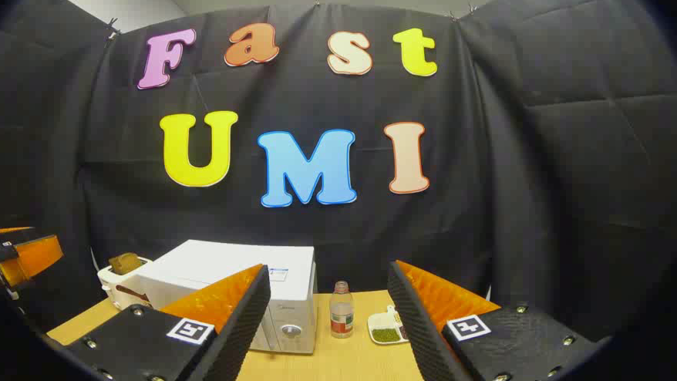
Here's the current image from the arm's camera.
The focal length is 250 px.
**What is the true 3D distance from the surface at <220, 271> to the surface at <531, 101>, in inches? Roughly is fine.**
approx. 43 in

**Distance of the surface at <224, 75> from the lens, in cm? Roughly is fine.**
approx. 78 cm

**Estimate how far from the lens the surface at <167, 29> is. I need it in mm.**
approx. 697 mm

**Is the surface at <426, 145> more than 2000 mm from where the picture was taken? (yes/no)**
no

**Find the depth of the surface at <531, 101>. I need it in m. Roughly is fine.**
approx. 0.61 m

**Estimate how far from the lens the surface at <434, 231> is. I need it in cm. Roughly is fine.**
approx. 91 cm

